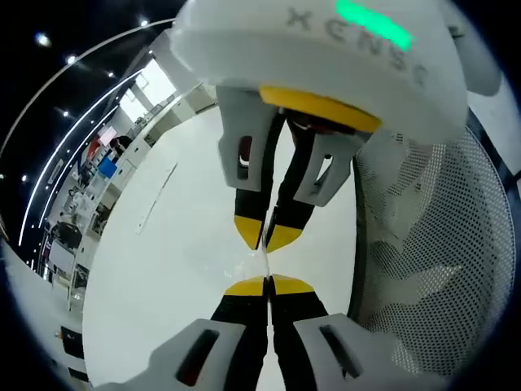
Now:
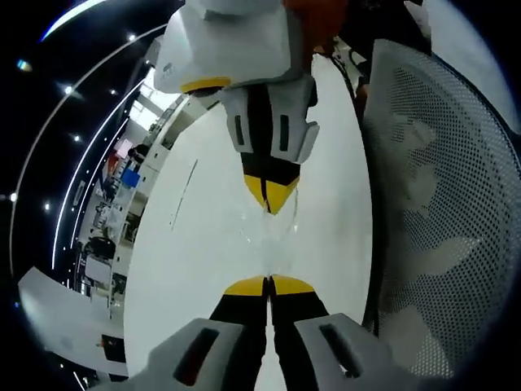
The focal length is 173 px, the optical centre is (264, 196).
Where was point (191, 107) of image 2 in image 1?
[180, 108]
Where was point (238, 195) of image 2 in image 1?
[216, 209]
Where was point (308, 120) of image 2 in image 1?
hidden
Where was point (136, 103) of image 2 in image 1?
[129, 91]
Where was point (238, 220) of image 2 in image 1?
[213, 235]
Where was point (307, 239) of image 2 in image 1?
[286, 266]
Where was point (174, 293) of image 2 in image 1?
[137, 300]
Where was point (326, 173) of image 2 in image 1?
hidden
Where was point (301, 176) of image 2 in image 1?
hidden
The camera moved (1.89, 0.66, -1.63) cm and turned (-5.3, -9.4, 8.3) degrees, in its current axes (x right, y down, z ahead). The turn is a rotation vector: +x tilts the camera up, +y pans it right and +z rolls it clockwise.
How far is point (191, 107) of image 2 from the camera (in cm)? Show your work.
Match in image 1: (180, 108)
Lens distortion: too large to triangulate
Depth ≈ 258.0 cm
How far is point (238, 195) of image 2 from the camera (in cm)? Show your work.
Match in image 1: (216, 209)
Lens distortion: small
With the camera's turn undone = (216, 209) rotated by (5.3, 9.4, -8.3) degrees = (247, 197)
Disparity in x = 247 - 238 = 9 px, too small to triangulate
Depth ≈ 39.1 cm
